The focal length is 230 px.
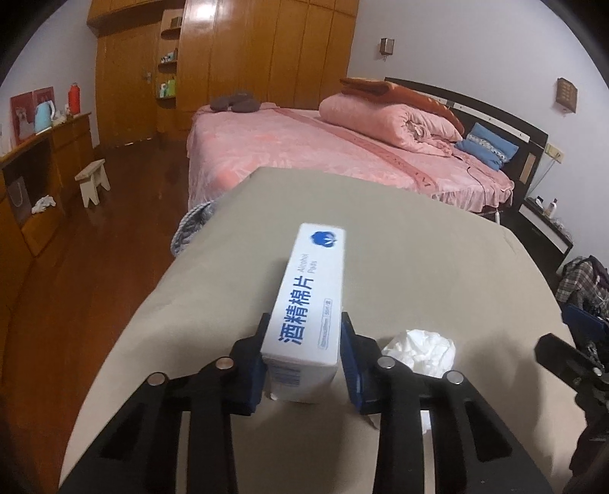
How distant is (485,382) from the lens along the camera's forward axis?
5.15 inches

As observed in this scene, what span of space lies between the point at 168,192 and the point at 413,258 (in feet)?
5.337

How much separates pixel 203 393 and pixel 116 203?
5.840 feet

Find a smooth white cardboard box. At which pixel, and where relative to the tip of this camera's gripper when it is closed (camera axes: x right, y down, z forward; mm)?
(308, 300), offset (2, -15, -22)

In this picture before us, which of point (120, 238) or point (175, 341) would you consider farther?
point (120, 238)

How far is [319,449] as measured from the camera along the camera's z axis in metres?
0.099

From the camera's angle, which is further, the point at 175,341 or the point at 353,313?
the point at 353,313

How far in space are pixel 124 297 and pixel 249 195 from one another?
32.99 inches

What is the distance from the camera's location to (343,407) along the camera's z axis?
0.121 metres

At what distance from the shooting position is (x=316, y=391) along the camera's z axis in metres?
0.104

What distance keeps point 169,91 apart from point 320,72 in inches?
78.19

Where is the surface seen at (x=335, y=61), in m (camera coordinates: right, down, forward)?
(0.434, -2.762, 2.363)

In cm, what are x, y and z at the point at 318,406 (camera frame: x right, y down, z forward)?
(0.9, 8.9, 12.0)

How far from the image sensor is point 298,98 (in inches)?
102.94

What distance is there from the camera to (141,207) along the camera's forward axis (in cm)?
121.5

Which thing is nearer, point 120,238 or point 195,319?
point 195,319

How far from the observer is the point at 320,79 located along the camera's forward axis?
2.503 m

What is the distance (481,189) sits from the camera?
903 mm
